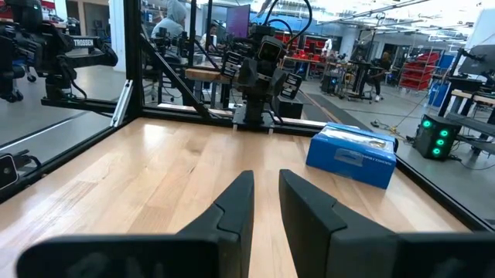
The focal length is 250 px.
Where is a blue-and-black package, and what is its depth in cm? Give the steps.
Position in the image: (352, 157)
Edges: (311, 139), (395, 165)
Size in the image = √((395 - 311)² + (165 - 139)²) = 88 px
Actual size ≈ 17.2 cm
Depth = focal length · actual size / size in the image = 250 · 17.2 / 88 = 48.9 cm
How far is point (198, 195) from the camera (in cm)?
40.1
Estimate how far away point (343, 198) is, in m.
0.449
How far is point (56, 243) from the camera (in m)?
0.033
